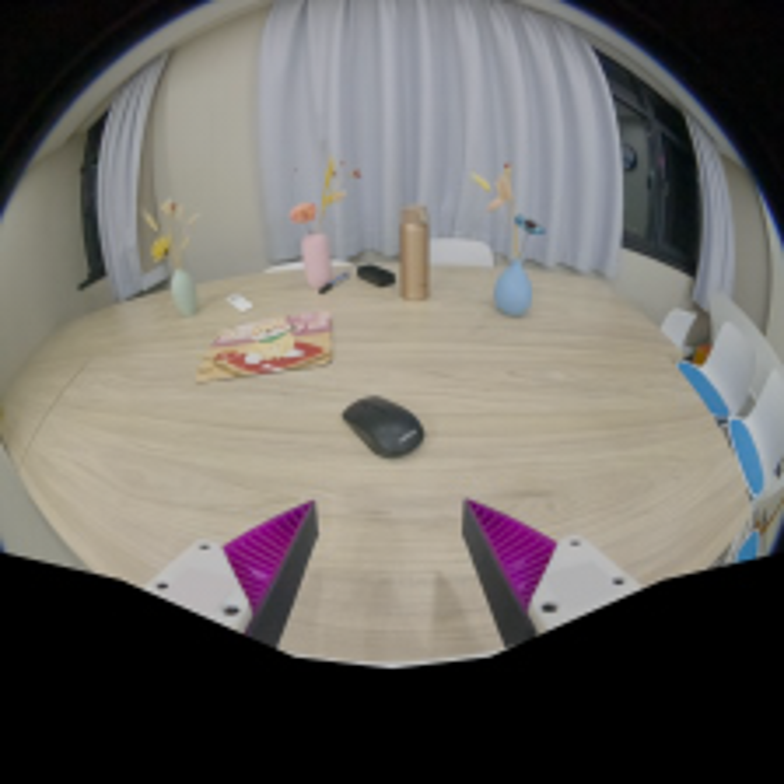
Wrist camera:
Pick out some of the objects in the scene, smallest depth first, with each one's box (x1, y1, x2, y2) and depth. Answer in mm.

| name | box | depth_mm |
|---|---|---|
| black computer mouse | [343, 396, 424, 458] | 333 |
| colorful illustrated placemat | [196, 312, 332, 382] | 539 |
| blue vase | [494, 259, 532, 318] | 572 |
| brown bottle | [399, 206, 430, 301] | 617 |
| light green vase | [172, 270, 200, 315] | 625 |
| pink vase | [301, 234, 332, 287] | 678 |
| white chair | [430, 238, 494, 266] | 1199 |

